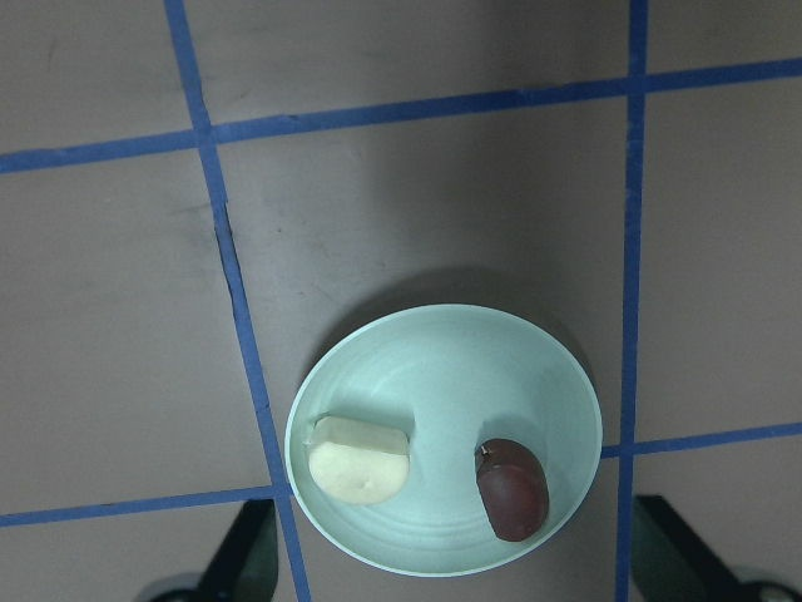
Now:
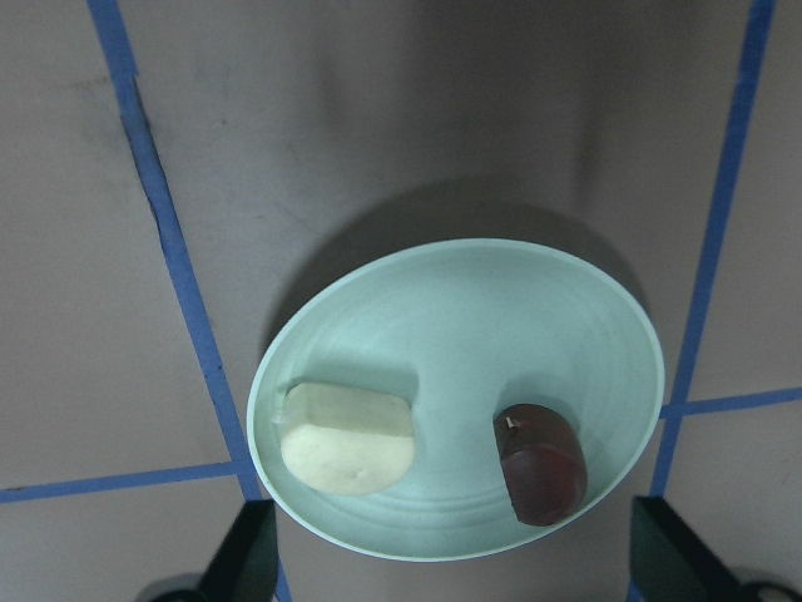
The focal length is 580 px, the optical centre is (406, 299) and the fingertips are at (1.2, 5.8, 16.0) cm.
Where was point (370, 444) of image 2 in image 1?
[374, 459]
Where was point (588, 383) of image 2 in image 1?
[547, 422]
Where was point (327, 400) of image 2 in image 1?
[344, 428]
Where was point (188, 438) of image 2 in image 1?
[241, 464]
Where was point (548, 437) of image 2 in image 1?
[515, 461]
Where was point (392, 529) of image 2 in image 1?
[398, 549]
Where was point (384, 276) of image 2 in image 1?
[385, 333]
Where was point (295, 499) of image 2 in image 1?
[318, 513]
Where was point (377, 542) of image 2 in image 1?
[384, 557]
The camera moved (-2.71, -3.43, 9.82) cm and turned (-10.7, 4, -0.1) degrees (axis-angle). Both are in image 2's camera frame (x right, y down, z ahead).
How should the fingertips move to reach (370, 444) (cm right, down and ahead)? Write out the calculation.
Match in image 1: (374, 459)
Lens distortion: small
With the camera's turn undone = (374, 459) rotated by (10.7, -4, 0.1) degrees = (335, 347)
Shift in y = 347 - 444 = -97 px
Pixels from centre = 347 - 299 = 48 px
Depth = (focal length * move down - pixels from centre * move ahead) / shift = (580 * (-3.43) - 48 * 9.82) / (-97) = (-1989.4 - 471.36) / (-97) = -2460.76 / (-97) = 25.4 cm
Right of the camera = (x - centre x) * depth / focal length = (370 - 406) * 25.4 / 580 = -1.6 cm
Down from the camera = (y - centre y) * depth / focal length = (444 - 299) * 25.4 / 580 = 6.3 cm
From the fingertips = (right, down, depth) - fingertips = (-1.6, 6.3, 25.4) - (1.2, 5.8, 16.0) = (-2.8, 0.5, 9.4) cm
Between the fingers? no
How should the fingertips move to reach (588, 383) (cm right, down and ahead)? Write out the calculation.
Match in image 1: (547, 422)
Lens distortion: small
With the camera's turn undone = (547, 422) rotated by (10.7, -4, 0.1) degrees = (502, 311)
Shift in x = 502 - 588 = -86 px
Pixels from centre = 502 - 406 = 96 px
Depth = (focal length * move right - pixels from centre * move ahead) / shift = (580 * (-2.71) - 96 * 9.82) / (-86) = (-1571.8 - 942.72) / (-86) = -2514.52 / (-86) = 29.2 cm
Right of the camera = (x - centre x) * depth / focal length = (588 - 406) * 29.2 / 580 = 9.2 cm
Down from the camera = (y - centre y) * depth / focal length = (383 - 299) * 29.2 / 580 = 4.2 cm
From the fingertips = (right, down, depth) - fingertips = (9.2, 4.2, 29.2) - (1.2, 5.8, 16.0) = (8.0, -1.6, 13.2) cm
Between the fingers? no
